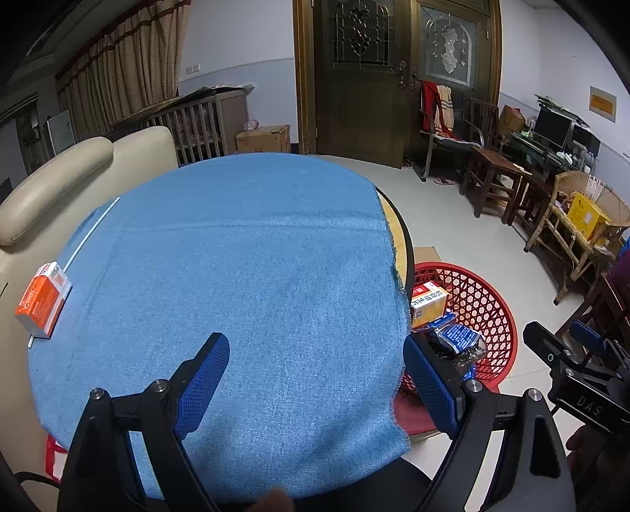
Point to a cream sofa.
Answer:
(59, 166)

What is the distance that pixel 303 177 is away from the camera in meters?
0.53

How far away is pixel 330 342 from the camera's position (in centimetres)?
23.9

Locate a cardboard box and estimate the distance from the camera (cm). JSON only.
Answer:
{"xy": [264, 138], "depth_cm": 196.9}

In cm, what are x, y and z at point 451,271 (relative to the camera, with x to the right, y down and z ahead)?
(24.4, 0.2, 38.2)

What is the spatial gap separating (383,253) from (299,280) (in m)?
0.13

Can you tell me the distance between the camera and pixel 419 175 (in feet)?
6.75

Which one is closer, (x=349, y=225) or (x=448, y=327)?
(x=448, y=327)

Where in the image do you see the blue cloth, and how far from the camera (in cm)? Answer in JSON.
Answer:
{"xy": [244, 256], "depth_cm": 33.6}

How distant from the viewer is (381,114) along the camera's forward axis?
1.92 metres

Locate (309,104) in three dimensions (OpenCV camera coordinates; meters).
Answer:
(-0.049, -1.712, 2.080)

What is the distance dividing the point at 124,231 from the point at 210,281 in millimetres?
329

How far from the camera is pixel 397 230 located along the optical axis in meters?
0.37

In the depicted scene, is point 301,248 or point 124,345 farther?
point 301,248

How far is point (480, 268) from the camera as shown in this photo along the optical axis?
3.798 feet

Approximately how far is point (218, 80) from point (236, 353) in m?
2.85

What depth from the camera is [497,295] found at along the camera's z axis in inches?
12.91

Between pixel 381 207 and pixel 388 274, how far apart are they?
0.18 meters

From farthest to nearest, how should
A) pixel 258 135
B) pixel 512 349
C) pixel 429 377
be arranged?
pixel 258 135
pixel 512 349
pixel 429 377

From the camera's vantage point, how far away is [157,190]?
1.847ft

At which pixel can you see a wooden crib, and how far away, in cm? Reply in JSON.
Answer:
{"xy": [205, 126], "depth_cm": 169.0}

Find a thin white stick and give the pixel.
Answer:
(89,232)
